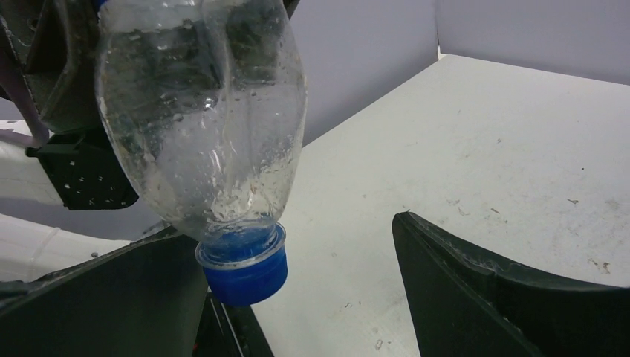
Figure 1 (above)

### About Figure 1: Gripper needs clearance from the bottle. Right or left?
right

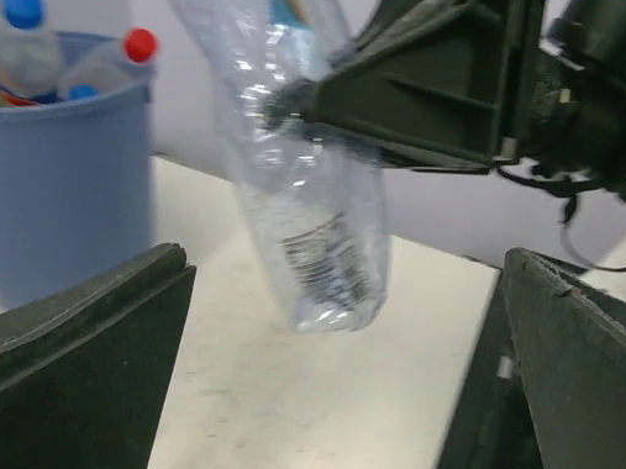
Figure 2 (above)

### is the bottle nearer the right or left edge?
left

